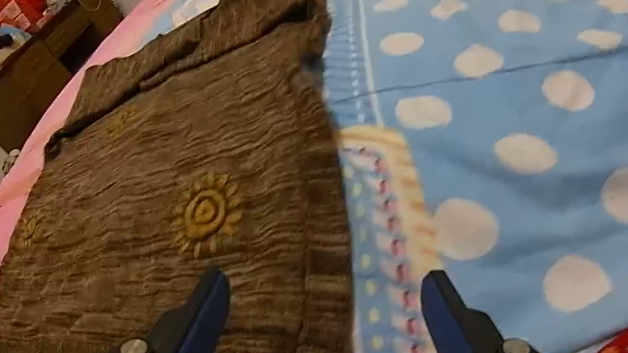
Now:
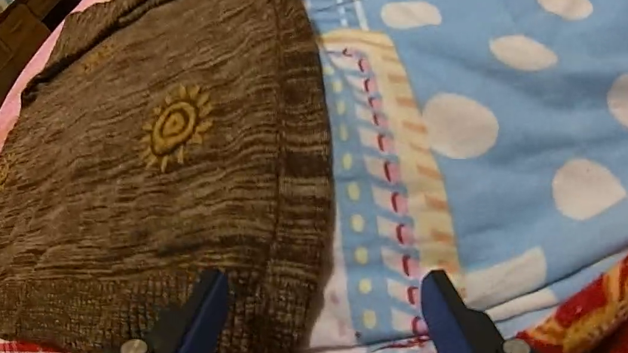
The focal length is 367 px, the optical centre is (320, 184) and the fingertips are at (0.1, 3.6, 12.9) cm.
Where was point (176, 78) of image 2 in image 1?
[203, 162]
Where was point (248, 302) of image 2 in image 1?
out of view
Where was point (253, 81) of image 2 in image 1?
[277, 178]
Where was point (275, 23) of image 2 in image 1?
[296, 117]
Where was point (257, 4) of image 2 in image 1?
[278, 91]
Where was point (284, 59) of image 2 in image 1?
[307, 158]
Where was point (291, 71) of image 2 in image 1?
[313, 171]
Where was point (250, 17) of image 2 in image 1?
[271, 105]
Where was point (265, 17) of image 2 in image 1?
[286, 108]
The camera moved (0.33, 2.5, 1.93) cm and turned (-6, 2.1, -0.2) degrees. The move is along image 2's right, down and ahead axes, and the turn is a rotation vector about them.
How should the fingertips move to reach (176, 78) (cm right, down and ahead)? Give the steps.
In image 1: (203, 162)
Lens distortion: too large to triangulate
Estimated depth: about 19.5 cm
Right of the camera: about -8.3 cm
Down from the camera: about -6.2 cm
From the fingertips = (right, down, depth) - fingertips = (-8.3, -6.2, 19.5) - (0.1, 3.6, 12.9) = (-8.4, -9.8, 6.6) cm
Is that point where the fingertips would close? no
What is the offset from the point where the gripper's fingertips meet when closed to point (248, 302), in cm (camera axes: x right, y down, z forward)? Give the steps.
In image 1: out of view, so can't triangulate
Estimated depth: about 11.8 cm
Right of the camera: about -2.4 cm
Down from the camera: about 4.0 cm
From the fingertips = (right, down, depth) - fingertips = (-2.4, 4.0, 11.8) - (0.1, 3.6, 12.9) = (-2.5, 0.4, -1.1) cm
Is that point where the fingertips would close? maybe
